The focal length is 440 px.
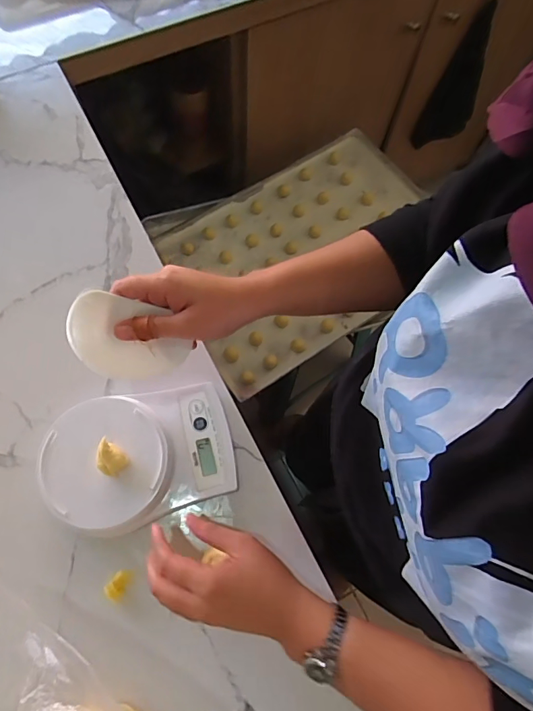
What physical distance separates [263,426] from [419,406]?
1020 millimetres

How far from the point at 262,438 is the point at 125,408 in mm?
826

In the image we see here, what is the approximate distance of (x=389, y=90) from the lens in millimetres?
1005

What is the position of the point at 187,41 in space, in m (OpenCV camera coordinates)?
(-0.129, -0.510, 0.722)

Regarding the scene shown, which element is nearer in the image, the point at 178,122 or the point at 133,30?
the point at 133,30

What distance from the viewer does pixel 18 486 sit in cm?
44.9

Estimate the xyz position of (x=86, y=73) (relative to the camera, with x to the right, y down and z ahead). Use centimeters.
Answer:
(-28.1, -44.0, 68.9)

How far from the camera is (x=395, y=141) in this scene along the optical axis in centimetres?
114.5

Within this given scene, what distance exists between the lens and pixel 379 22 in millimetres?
852

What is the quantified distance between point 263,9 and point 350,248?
58.4 cm

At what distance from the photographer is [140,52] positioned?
0.704 m

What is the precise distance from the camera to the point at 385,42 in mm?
899

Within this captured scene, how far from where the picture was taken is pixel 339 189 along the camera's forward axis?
977 millimetres

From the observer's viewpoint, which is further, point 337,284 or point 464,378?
point 337,284

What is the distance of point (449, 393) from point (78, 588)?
392 millimetres

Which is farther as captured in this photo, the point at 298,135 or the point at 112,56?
the point at 298,135

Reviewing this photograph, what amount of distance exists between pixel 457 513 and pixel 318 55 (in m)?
0.923

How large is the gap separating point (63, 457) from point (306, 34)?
83.1cm

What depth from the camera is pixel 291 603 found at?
34.3 centimetres

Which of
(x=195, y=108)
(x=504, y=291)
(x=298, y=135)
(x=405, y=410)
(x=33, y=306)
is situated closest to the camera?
(x=504, y=291)

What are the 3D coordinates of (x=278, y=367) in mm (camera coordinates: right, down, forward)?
(23, 24, 835)

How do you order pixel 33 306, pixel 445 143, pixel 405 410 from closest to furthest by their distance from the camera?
pixel 405 410, pixel 33 306, pixel 445 143

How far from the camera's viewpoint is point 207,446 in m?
0.457
